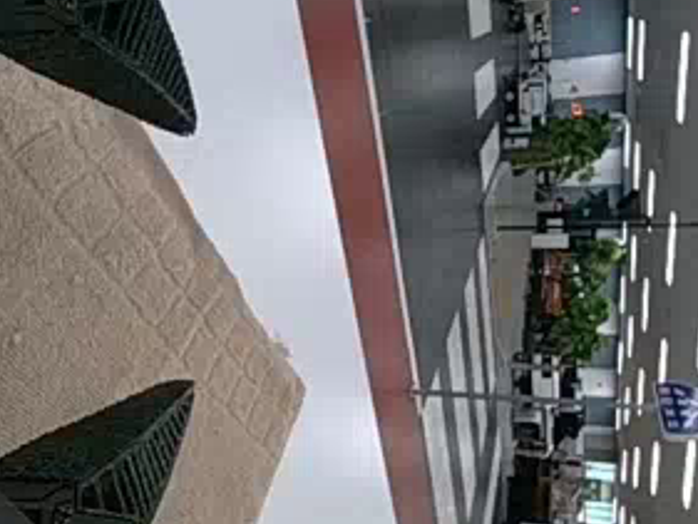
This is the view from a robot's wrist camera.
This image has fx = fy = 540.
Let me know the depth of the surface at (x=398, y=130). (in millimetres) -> Approx. 3545mm
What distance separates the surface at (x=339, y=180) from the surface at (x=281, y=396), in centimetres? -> Approx. 228.3cm
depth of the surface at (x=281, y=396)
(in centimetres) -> Approx. 45.2cm
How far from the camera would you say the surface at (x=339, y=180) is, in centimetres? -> Approx. 267.6cm
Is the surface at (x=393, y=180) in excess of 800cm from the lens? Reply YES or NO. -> NO
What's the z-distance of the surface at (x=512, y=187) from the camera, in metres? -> Approx. 8.948m
